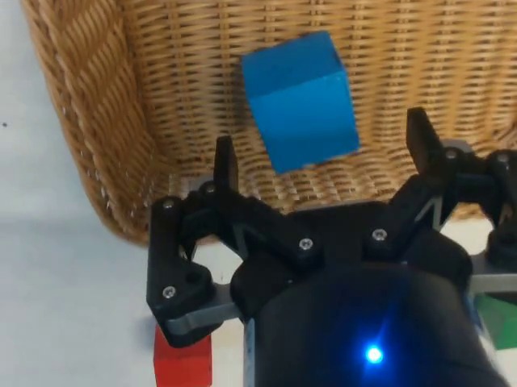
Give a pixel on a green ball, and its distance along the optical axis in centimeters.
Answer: No green ball in view, so I can't say.
